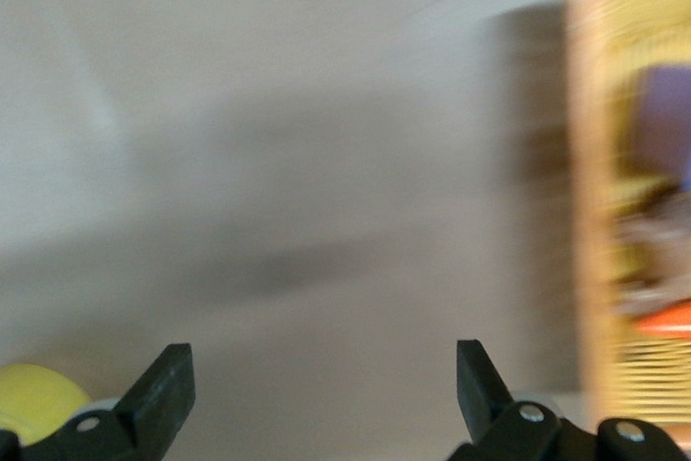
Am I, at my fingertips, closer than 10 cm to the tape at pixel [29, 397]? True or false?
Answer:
False.
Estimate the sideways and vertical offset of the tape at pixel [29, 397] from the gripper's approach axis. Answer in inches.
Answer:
The sideways and vertical offset from the gripper's axis to the tape at pixel [29, 397] is 9 in left and 4 in down.
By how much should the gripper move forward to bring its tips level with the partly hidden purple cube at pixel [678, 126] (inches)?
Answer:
The partly hidden purple cube at pixel [678, 126]: 3 in.
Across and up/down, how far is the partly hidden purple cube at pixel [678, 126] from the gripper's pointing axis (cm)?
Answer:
In gripper coordinates, pointing the fingers straight at the partly hidden purple cube at pixel [678, 126] calls for a shift of 19 cm right and 8 cm up.
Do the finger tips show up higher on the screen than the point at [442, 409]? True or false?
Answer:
True.
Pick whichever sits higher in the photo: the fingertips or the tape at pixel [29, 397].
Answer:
The fingertips are higher in the photo.
